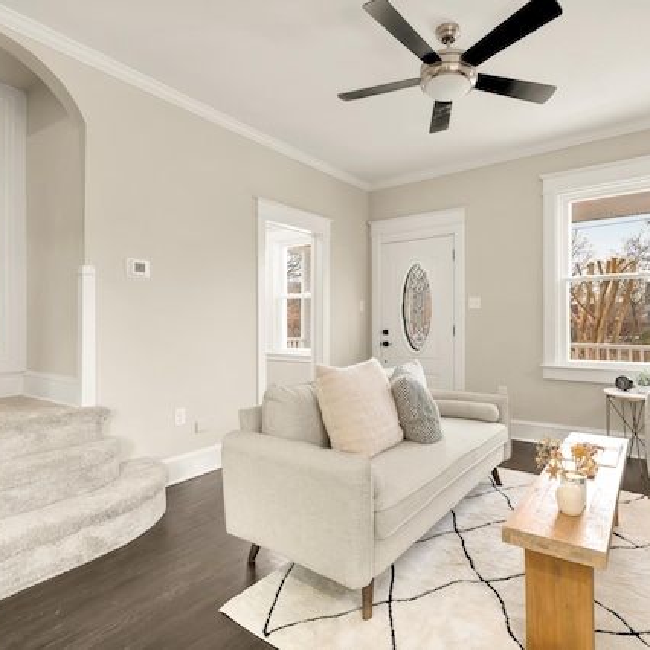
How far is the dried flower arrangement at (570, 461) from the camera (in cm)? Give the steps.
Edge pixels: (534, 458), (597, 463)
Real size: about 25.4 cm
Size in pixels = sqrt((597 - 534)^2 + (463 - 458)^2) = 63 px
Focal length: about 430 px
Depth = focal length * real size / size in pixels = 430 * 25.4 / 63 = 173.4 cm
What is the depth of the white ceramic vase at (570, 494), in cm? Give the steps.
Edge pixels: (572, 471), (572, 517)
Real size: about 17.2 cm
Size in pixels = 517 - 471 = 46 px
Depth = focal length * real size / size in pixels = 430 * 17.2 / 46 = 160.8 cm
